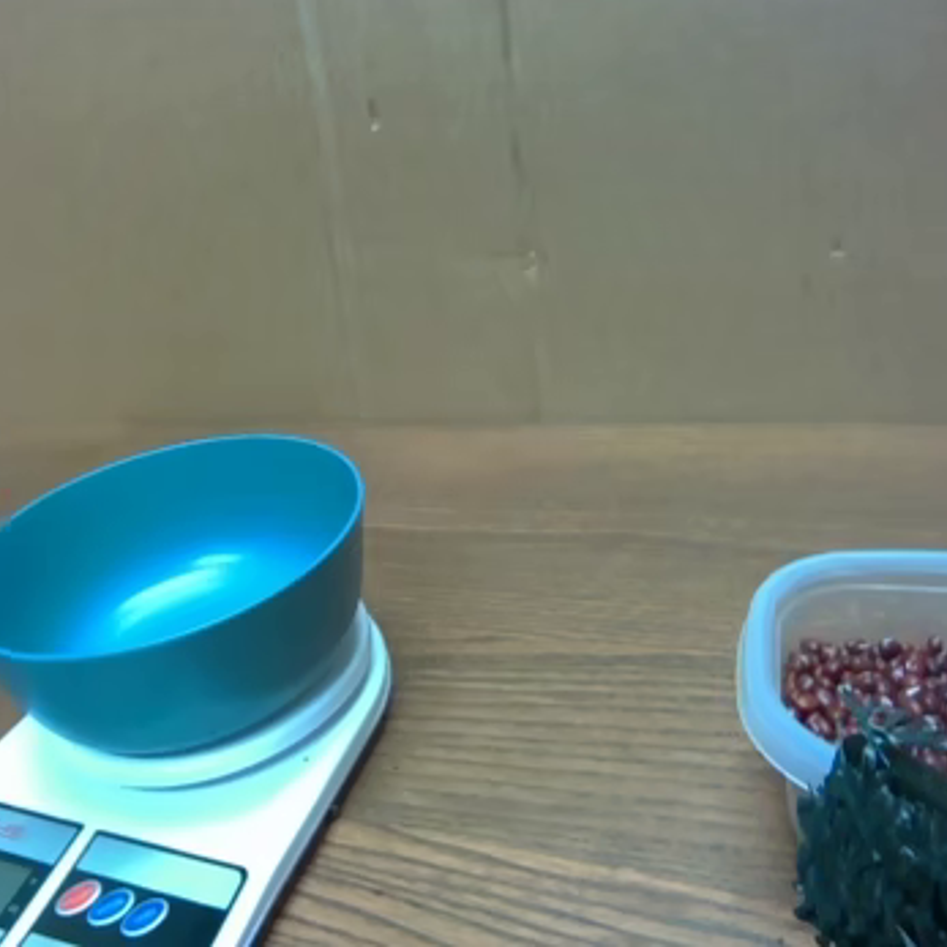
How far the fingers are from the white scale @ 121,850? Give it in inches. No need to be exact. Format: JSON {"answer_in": 10}
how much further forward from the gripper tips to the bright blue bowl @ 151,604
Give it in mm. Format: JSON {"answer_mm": 280}
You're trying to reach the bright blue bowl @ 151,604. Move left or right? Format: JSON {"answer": "left"}
